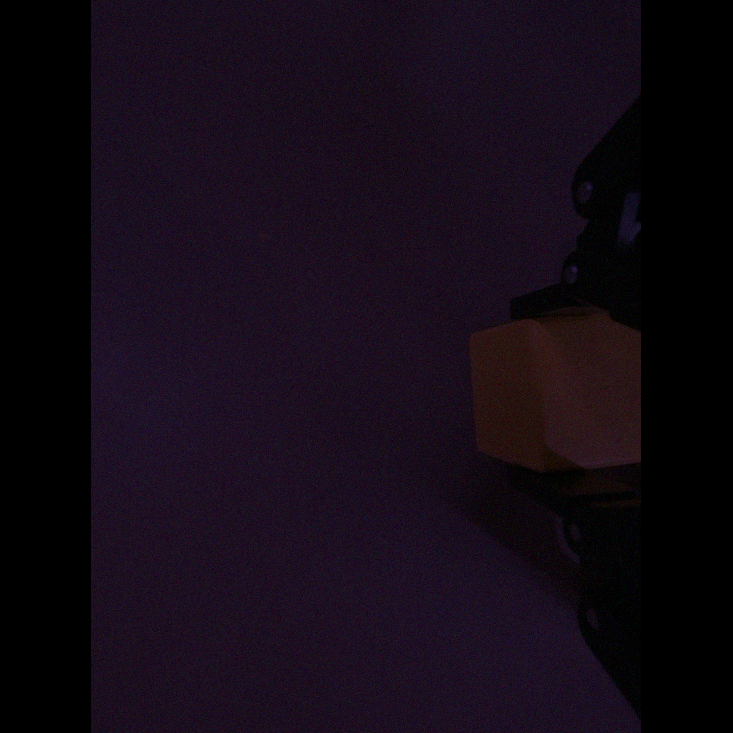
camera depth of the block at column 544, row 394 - 5.0 inches.
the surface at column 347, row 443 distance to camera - 15.1 inches.
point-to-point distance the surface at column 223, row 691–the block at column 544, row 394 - 13.8 inches.
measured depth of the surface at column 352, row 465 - 15.0 inches.
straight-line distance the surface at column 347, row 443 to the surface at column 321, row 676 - 7.3 inches.
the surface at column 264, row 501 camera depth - 14.1 inches.
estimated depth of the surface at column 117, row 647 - 12.5 inches.
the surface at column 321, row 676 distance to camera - 13.8 inches.
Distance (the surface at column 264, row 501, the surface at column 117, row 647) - 5.5 inches.
